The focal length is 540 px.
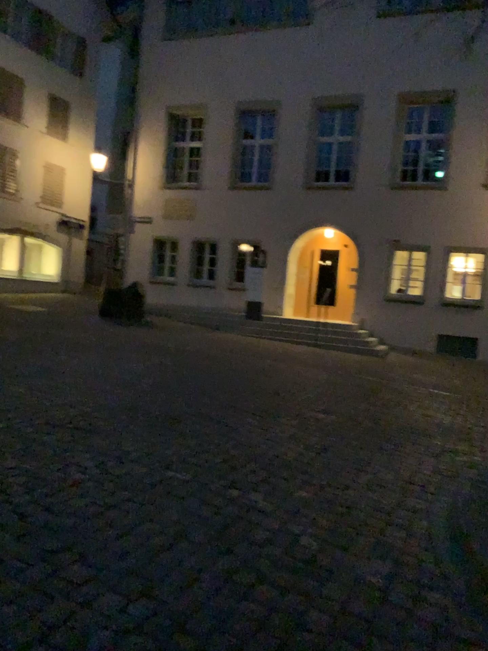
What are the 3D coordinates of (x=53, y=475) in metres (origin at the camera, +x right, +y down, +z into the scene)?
(-1.18, 0.97, 3.35)

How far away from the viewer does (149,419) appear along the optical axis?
4.88 metres

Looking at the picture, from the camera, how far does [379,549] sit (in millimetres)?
2834

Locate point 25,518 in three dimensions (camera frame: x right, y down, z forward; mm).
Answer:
(-1108, 1019, 2748)

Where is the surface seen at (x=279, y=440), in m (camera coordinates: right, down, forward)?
(0.32, 1.07, 4.76)

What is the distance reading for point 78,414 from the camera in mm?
4742

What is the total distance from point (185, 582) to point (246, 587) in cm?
27

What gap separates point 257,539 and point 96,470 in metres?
1.25

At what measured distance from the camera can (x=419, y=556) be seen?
2.78 metres

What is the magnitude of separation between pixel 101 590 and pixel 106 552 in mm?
315

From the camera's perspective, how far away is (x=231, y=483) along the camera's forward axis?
11.8 feet

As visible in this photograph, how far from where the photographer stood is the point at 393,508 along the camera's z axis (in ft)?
11.3

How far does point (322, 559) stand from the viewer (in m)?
2.67

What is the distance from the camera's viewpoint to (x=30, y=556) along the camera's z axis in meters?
2.40

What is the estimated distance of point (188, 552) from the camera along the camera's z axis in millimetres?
2592
